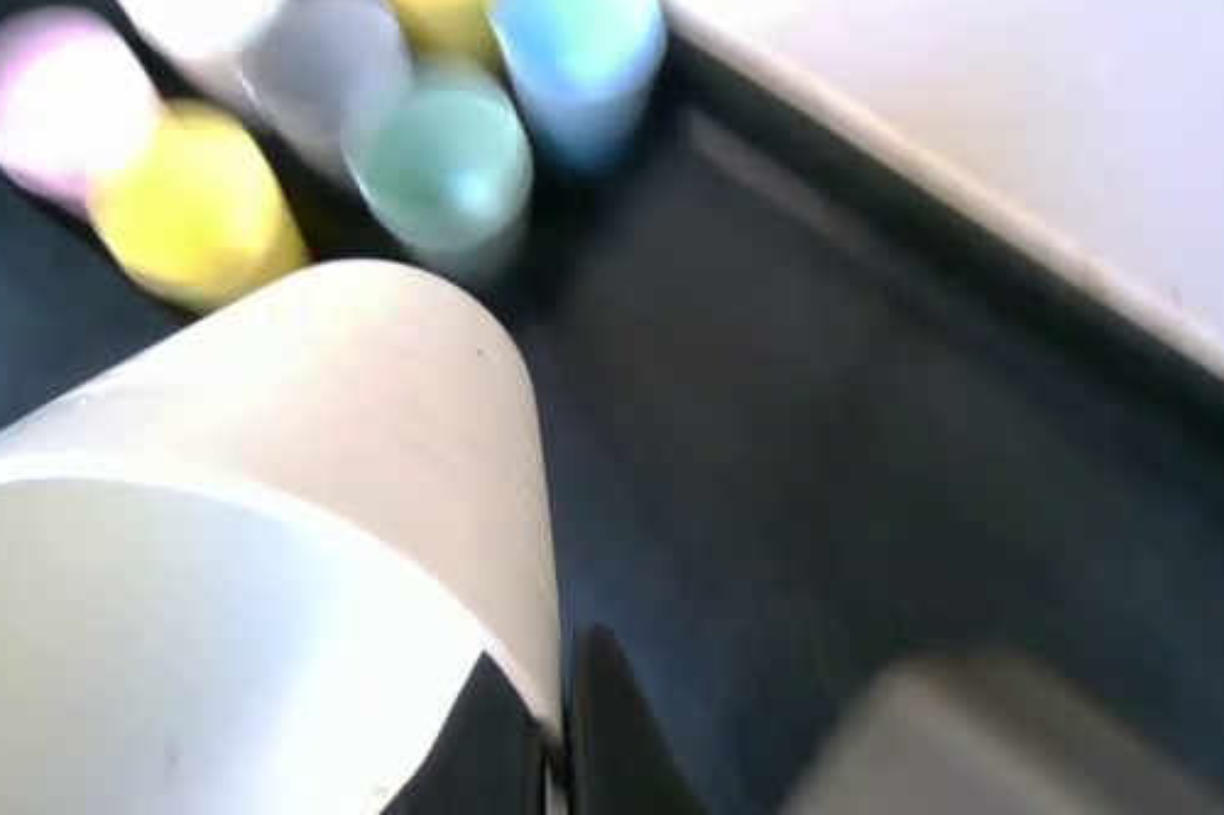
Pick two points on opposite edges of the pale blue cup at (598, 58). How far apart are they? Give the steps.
Real size ≈ 7.1 cm
Edges: (514, 85), (663, 38)
Apparent size = √((663 - 514)² + (85 - 38)²) = 156 px
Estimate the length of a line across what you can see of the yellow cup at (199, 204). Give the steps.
Real size ≈ 7.5 cm
Edges: (113, 254), (266, 166)
Apparent size = √((266 - 113)² + (254 - 166)²) = 177 px
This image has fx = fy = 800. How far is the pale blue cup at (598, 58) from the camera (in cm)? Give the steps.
Depth = focal length · real size / apparent size = 800 · 7.1 / 156 = 36.4 cm
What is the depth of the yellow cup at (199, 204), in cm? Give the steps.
Depth = focal length · real size / apparent size = 800 · 7.5 / 177 = 33.9 cm
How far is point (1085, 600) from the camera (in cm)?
37.4
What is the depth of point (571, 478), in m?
0.397
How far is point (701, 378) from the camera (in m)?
0.408
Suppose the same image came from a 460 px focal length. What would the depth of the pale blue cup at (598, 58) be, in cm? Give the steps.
Depth = focal length · real size / apparent size = 460 · 7.1 / 156 = 20.9 cm
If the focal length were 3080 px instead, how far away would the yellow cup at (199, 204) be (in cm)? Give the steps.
Depth = focal length · real size / apparent size = 3080 · 7.5 / 177 = 130.5 cm
